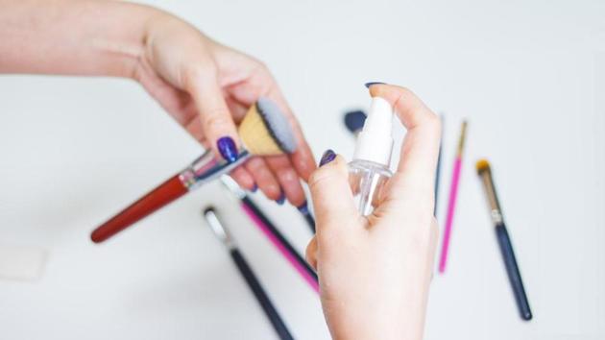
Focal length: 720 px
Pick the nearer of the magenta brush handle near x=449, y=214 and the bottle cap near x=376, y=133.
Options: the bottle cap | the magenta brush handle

the bottle cap

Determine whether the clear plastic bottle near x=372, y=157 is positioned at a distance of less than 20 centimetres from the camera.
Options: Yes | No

No

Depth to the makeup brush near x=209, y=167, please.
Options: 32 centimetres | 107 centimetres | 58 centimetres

58 centimetres

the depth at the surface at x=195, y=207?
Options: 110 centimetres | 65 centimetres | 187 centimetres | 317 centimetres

65 centimetres

